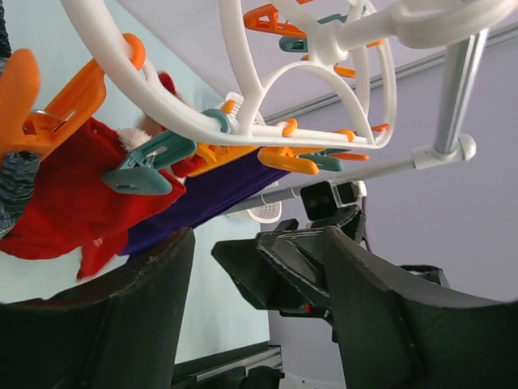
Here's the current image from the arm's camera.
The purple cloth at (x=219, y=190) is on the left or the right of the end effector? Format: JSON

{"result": "left"}

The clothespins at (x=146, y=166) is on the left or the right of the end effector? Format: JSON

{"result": "left"}

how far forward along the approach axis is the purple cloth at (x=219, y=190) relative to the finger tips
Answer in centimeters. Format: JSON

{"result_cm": 13.1}

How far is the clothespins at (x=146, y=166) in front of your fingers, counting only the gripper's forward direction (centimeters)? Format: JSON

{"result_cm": 1.9}

